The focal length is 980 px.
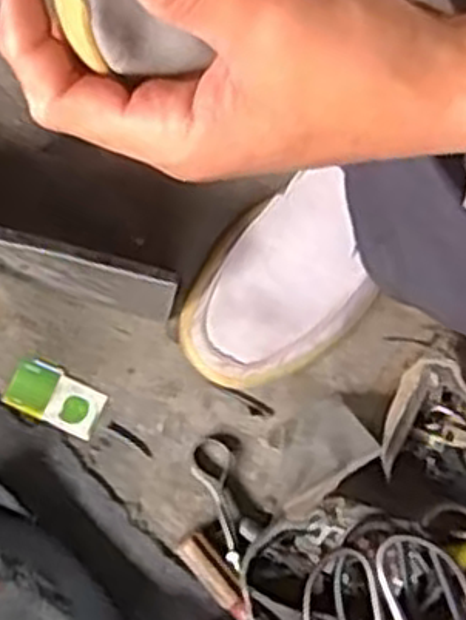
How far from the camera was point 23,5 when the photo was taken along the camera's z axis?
289mm

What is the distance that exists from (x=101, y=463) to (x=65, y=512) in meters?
0.037

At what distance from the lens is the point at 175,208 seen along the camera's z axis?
26.38 inches

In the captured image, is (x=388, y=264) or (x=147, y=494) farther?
(x=147, y=494)

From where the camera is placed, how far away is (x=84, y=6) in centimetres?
28.4

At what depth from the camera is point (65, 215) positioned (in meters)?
0.668

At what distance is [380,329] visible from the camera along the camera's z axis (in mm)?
676

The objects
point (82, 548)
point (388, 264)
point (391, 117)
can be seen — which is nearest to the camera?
point (391, 117)

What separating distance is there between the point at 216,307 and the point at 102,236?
0.105 meters

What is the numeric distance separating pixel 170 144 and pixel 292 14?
2.20 inches

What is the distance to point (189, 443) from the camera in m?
0.660

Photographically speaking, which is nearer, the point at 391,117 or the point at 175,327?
the point at 391,117

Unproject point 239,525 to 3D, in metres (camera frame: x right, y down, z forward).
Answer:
(0.003, 0.132, 0.645)

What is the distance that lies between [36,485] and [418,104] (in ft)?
1.442

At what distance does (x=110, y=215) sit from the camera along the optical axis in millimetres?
671

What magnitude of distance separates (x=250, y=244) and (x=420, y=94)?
0.346 metres

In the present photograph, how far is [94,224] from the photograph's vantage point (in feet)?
2.205

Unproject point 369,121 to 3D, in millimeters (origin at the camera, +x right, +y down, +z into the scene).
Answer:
(40, -55, 283)

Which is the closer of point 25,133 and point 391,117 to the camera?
point 391,117

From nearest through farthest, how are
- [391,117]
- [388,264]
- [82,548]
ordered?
[391,117], [388,264], [82,548]

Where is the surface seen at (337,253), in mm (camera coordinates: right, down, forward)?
(63, -35, 609)

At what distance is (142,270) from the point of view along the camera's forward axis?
574 mm

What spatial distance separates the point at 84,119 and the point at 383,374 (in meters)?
0.414
